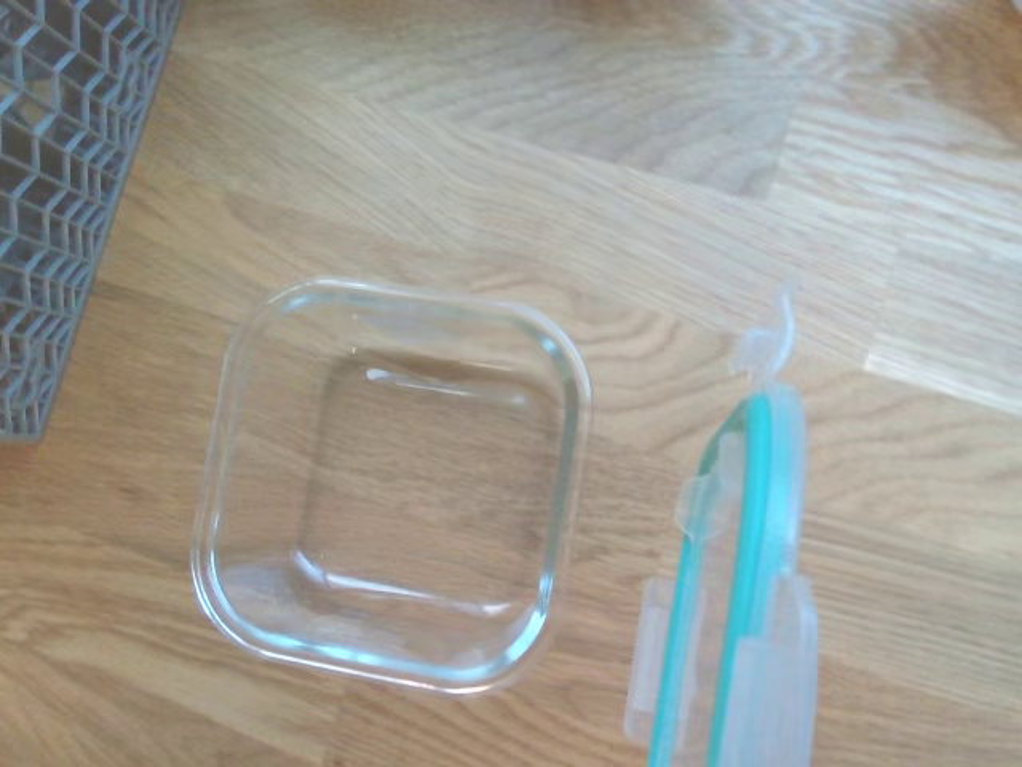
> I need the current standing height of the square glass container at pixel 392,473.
It's 0.052 m tall.
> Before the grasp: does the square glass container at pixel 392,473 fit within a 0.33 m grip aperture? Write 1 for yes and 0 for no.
1
